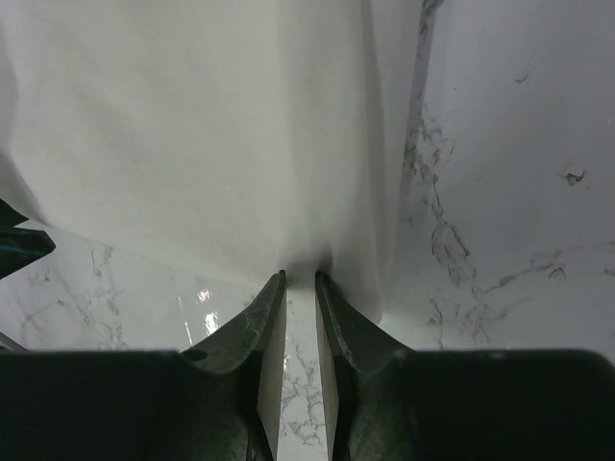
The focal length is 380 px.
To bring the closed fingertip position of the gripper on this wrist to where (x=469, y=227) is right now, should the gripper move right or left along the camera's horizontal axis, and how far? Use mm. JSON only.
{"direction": "right", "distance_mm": 52}

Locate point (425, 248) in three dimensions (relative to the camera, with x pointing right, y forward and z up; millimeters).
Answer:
(40, 125, -6)

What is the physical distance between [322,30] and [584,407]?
10.7 cm

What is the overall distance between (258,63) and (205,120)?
34mm

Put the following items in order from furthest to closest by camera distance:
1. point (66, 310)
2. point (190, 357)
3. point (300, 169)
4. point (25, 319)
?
point (25, 319) > point (66, 310) > point (300, 169) > point (190, 357)

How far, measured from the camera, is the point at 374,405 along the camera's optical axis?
0.144 ft

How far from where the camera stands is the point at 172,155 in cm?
15.8

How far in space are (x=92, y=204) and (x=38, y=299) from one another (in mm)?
229

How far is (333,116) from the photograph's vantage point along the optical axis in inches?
4.63

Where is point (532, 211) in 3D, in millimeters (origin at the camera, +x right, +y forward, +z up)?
(63, 103, 5)

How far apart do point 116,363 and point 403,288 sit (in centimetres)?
11.6

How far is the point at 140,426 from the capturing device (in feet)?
0.099

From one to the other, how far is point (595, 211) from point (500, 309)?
4.1 cm

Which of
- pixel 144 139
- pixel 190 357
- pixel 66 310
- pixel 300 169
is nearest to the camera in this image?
pixel 190 357

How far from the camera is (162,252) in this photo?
0.650 feet

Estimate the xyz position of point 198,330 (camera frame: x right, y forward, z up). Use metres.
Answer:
(-0.065, 0.226, -0.060)

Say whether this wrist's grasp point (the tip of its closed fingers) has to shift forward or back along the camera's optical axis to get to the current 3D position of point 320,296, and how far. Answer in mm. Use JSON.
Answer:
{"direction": "back", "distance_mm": 28}

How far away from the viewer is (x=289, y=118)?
12.5cm

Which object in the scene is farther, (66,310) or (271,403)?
(66,310)

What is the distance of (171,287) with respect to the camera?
0.721 ft

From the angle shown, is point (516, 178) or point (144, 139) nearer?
point (516, 178)

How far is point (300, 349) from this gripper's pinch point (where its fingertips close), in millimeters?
50

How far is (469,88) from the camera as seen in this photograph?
9.8cm

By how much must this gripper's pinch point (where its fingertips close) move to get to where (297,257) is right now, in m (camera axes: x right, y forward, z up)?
(-0.001, 0.003, 0.010)

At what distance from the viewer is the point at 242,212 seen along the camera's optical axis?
15.5 cm

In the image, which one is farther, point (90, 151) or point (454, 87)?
point (90, 151)

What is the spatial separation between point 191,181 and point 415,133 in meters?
0.095
